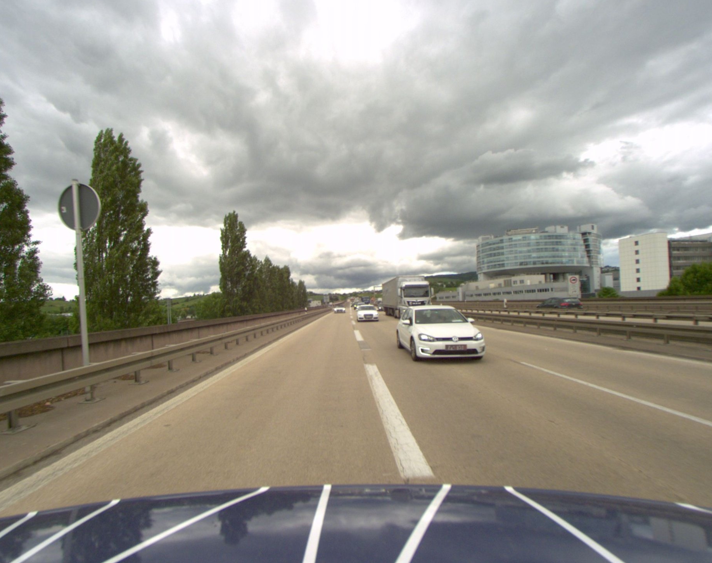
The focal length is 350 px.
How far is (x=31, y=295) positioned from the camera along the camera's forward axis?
51.7 ft

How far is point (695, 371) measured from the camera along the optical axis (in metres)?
8.45

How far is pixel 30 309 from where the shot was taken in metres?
14.8

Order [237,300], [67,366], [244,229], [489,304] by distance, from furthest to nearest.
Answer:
[489,304], [244,229], [237,300], [67,366]

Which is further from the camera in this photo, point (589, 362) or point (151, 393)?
point (589, 362)

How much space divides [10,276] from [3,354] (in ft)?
46.1

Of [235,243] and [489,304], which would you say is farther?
[489,304]

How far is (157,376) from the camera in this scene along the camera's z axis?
8.00m

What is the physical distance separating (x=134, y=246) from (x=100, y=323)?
5.83 metres

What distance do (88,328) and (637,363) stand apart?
27455 mm

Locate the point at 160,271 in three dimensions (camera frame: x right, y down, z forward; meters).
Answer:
(-14.57, -0.72, 25.27)

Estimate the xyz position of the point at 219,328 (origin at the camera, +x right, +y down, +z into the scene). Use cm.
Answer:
(-557, 191, 1388)

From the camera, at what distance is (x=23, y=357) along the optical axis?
16.6 ft

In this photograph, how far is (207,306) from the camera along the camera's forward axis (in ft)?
195

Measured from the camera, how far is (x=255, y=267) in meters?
54.1

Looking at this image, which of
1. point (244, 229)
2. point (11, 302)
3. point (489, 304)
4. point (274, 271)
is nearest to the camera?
point (11, 302)

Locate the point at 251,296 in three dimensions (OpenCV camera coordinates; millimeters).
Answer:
(-16114, 2398, 53200)

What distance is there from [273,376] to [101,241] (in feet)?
73.8

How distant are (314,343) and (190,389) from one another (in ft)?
27.2

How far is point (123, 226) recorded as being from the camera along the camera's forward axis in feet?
81.0

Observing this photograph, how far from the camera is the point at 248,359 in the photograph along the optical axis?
1109 centimetres

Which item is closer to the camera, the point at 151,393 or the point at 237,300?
the point at 151,393

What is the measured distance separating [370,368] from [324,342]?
19.5ft
